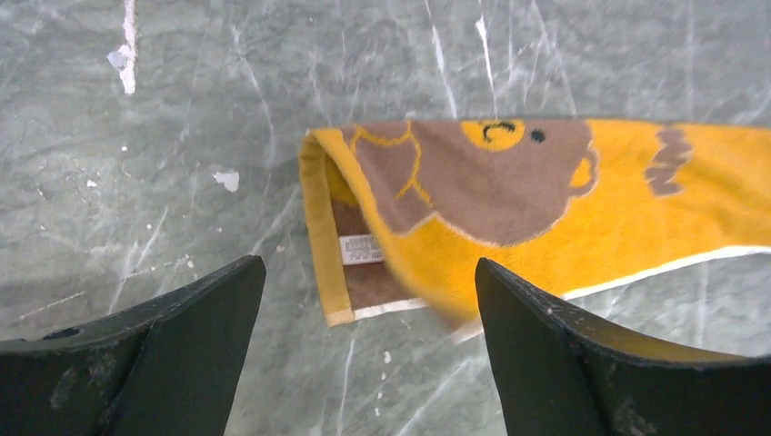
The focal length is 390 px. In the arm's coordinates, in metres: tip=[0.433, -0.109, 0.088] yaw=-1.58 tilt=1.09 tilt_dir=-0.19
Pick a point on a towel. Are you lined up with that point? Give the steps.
Towel: pixel (598, 203)
Spot straight below the gripper: (327, 273)
Offset right in the picture ~ 0.197 m
Offset up in the picture ~ 0.056 m
Picture right, in the arm's axes = (cos(yaw), sin(yaw)) = (cos(-1.58), sin(-1.58)) = (-0.009, -1.000)
Picture up, in the arm's axes = (-sin(yaw), cos(yaw)) = (1.000, -0.009)
Move = offset right * picture right + offset up * picture up = 0.197 * (-0.009, -1.000) + 0.056 * (1.000, -0.009) = (0.054, -0.198) m
Goal = tip + move = (0.433, -0.109) + (0.054, -0.198) = (0.487, -0.307) m
Distance to move = sqrt(0.054**2 + (-0.198)**2) = 0.205 m
Lined up (within 0.02 m)? 0.205 >= 0.02, so no
